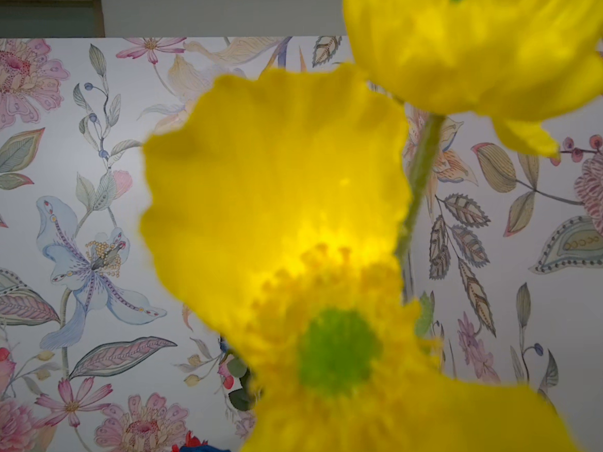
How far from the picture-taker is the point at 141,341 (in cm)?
65.9

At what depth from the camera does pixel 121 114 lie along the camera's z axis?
0.632 metres

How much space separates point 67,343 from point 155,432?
0.205m

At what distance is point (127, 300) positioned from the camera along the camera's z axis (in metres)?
0.652

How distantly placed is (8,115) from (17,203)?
137 mm

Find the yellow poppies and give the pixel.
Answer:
[286,189]

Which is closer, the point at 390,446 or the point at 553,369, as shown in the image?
the point at 390,446

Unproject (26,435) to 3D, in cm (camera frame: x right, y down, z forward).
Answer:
(-43.3, 30.7, 64.6)

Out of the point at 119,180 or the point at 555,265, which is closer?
the point at 555,265

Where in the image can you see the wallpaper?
(17, 211)

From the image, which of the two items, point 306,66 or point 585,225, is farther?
point 306,66

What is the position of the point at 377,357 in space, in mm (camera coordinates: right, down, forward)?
(18, 29, 84)

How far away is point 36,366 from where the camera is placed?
641 millimetres

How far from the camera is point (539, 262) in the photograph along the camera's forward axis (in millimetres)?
346

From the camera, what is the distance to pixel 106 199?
0.638 m

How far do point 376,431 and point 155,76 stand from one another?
27.18 inches

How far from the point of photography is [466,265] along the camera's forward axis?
0.484 metres

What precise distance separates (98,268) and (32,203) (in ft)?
0.471

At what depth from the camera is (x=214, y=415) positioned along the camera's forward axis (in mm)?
681
